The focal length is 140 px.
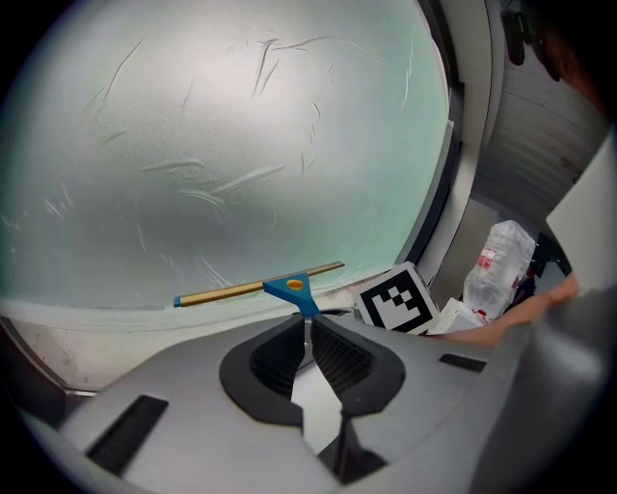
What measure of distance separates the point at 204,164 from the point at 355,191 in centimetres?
26.6

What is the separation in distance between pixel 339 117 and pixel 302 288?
0.913 ft

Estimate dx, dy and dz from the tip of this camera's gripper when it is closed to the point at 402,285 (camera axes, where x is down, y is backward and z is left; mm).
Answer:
(-16, -8, -80)

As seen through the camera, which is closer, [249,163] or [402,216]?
[249,163]

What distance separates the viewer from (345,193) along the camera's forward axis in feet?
0.883

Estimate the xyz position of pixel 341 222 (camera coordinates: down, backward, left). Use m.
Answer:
(-0.047, -0.305, -0.075)

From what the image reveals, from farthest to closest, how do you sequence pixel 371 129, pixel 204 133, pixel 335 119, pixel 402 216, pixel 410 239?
1. pixel 410 239
2. pixel 402 216
3. pixel 371 129
4. pixel 335 119
5. pixel 204 133

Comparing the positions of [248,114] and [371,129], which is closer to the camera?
[248,114]

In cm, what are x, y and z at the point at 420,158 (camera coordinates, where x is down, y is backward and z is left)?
(-36.2, -46.7, -48.0)

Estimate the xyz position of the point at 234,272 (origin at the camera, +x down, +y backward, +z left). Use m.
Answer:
(0.041, -0.198, 0.106)

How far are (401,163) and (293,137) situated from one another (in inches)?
15.31

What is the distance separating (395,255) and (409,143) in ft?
2.283

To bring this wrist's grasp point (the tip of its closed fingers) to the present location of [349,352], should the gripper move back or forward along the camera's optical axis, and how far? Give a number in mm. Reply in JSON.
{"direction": "back", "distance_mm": 43}

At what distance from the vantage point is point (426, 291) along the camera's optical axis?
0.105 m

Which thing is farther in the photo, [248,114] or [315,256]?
[315,256]

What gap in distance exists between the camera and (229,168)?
0.135 m

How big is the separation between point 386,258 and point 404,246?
0.328m

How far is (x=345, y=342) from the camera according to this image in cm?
7.0

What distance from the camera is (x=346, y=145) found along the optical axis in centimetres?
21.4

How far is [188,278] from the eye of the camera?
156 millimetres

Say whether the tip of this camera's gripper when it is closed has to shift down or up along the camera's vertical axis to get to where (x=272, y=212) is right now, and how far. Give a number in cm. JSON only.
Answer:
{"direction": "up", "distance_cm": 9.7}

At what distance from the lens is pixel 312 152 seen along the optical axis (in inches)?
7.31

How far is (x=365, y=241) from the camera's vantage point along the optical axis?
0.435 meters

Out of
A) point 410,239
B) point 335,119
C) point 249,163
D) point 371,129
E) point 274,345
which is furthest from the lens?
point 410,239

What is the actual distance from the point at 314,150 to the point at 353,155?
0.092 m

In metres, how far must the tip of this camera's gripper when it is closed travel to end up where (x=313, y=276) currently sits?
0.227

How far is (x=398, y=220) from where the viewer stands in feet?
1.872
